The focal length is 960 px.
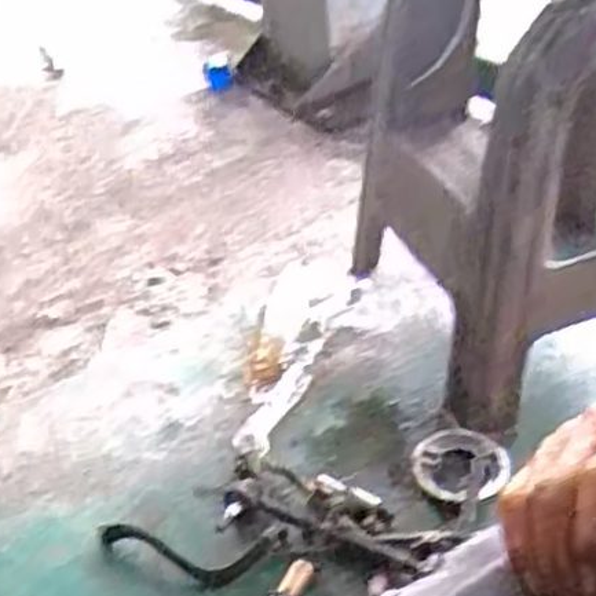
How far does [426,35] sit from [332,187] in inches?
16.85

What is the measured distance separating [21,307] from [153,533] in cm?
54.8

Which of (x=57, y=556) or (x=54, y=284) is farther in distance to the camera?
(x=54, y=284)

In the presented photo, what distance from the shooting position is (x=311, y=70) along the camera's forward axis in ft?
7.186

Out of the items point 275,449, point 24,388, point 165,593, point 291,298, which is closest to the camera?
point 165,593

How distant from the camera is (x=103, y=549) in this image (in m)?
1.189

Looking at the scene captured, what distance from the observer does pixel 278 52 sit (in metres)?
2.190

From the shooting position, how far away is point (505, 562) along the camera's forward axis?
39.5 cm

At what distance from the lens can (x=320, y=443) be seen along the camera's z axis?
51.84 inches

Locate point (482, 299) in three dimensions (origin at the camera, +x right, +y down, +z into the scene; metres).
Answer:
(0.255, 0.002, 1.319)

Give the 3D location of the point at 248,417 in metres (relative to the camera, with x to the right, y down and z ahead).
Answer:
(-0.069, 0.168, 1.335)

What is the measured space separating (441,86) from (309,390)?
518mm

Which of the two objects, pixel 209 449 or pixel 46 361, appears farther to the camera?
pixel 46 361

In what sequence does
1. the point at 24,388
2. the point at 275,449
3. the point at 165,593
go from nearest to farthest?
1. the point at 165,593
2. the point at 275,449
3. the point at 24,388

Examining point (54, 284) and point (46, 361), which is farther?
point (54, 284)

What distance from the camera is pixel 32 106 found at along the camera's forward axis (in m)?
2.133

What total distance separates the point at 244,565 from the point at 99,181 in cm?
99.6

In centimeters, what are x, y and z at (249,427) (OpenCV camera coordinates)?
(-6.6, 17.8, 131.3)

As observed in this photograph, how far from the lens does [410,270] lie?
1574 millimetres

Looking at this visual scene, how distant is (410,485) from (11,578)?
509 mm

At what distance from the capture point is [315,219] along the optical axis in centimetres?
174.1

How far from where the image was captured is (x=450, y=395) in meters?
1.370

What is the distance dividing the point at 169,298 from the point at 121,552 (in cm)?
51.3
